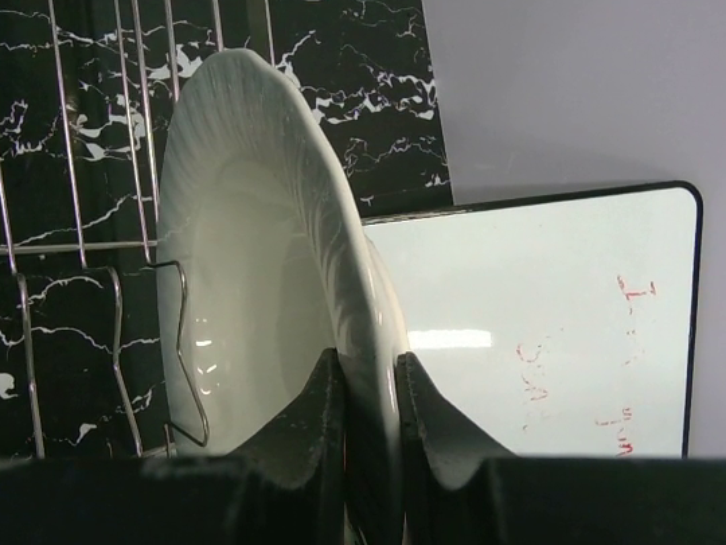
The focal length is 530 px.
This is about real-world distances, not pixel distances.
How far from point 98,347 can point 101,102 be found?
0.430ft

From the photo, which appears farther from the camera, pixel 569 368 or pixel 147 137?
pixel 569 368

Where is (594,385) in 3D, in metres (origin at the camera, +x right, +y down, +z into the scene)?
(0.185, 0.090, 0.409)

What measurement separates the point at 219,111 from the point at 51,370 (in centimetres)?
17.3

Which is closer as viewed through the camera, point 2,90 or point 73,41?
point 2,90

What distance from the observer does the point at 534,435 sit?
40.5cm

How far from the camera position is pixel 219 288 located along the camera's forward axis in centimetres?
23.2

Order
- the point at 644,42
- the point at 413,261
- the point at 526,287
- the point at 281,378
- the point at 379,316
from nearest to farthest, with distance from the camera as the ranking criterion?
the point at 379,316
the point at 281,378
the point at 413,261
the point at 526,287
the point at 644,42

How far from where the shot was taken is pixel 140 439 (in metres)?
0.295

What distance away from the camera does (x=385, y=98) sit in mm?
468

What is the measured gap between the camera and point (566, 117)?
45.5cm

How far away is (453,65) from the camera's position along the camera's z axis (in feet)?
1.686

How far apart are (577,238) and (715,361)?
0.171m

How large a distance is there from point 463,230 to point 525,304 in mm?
75

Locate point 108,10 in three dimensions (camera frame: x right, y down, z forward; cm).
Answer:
(-13.8, -14.2, 29.4)

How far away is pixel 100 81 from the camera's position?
289 millimetres

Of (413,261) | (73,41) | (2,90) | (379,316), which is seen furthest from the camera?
(413,261)

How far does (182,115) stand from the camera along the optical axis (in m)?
0.196

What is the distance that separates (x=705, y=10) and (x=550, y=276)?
220 millimetres

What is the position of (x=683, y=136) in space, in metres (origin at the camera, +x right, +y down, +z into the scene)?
(0.248, -0.105, 0.400)

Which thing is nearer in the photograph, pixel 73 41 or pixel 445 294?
pixel 73 41

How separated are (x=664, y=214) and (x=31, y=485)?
1.452 ft

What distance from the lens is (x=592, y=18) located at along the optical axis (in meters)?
0.424
